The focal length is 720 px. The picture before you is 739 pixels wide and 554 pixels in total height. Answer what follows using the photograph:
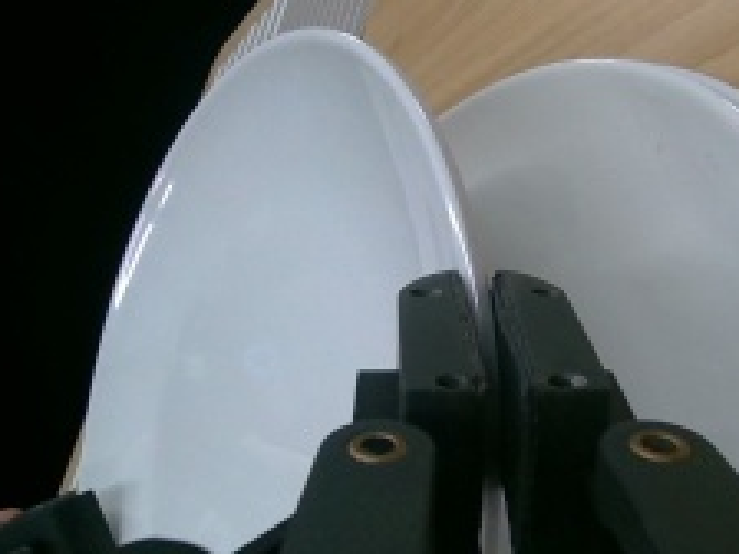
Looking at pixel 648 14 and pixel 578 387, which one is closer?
pixel 578 387

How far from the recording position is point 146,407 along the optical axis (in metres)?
0.243

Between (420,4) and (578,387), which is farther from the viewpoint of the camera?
(420,4)

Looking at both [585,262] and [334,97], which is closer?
[585,262]

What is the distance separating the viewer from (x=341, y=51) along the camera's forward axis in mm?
168

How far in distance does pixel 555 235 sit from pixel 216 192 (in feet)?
0.357

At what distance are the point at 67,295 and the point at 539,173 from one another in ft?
3.390

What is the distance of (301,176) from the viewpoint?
20.3cm

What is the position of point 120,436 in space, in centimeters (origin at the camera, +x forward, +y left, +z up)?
(24.4, 8.3, -5.3)

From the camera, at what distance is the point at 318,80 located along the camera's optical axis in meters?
0.187

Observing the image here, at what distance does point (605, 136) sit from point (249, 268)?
0.113m

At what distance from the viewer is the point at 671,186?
0.473 ft

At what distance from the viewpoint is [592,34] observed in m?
0.202

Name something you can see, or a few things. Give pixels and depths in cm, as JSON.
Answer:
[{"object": "top plate", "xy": [282, 305], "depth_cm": 21.2}]

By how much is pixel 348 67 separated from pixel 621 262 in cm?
7.8

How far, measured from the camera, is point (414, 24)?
321mm

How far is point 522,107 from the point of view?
0.596 ft

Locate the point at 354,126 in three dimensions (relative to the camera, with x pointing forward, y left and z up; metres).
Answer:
(0.183, 0.004, 0.038)
